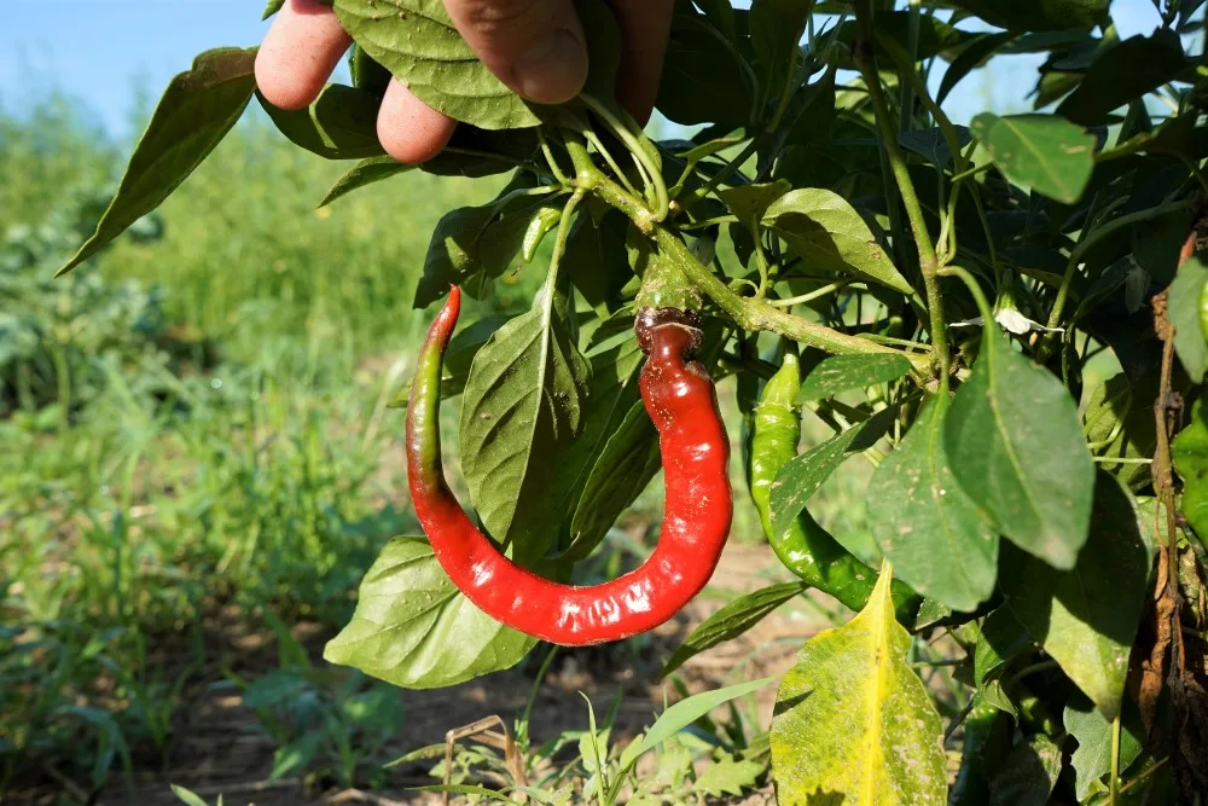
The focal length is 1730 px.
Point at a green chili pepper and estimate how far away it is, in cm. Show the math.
Position in the image: (807, 532)
Edge pixels: (764, 387), (855, 609)
Size in pixels = √((855 - 764)² + (609 - 387)²) = 240 px
Real size ≈ 4.6 cm
Depth = focal length × real size / size in pixels = 1730 × 4.6 / 240 = 33.2 cm
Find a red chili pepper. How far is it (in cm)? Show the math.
Position in the image: (683, 512)
Edge pixels: (434, 549), (729, 454)
Size in pixels = √((729 - 434)² + (549 - 454)²) = 310 px
Real size ≈ 5.7 cm
Depth = focal length × real size / size in pixels = 1730 × 5.7 / 310 = 31.8 cm
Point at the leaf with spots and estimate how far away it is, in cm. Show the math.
Position in the image: (523, 417)
Edge pixels: (499, 538), (547, 286)
Size in pixels = √((547 - 499)² + (538 - 286)²) = 257 px
Real size ≈ 4.9 cm
Depth = focal length × real size / size in pixels = 1730 × 4.9 / 257 = 33.0 cm
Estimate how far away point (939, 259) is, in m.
0.301
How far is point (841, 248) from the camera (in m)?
0.303
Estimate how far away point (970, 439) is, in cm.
26.1
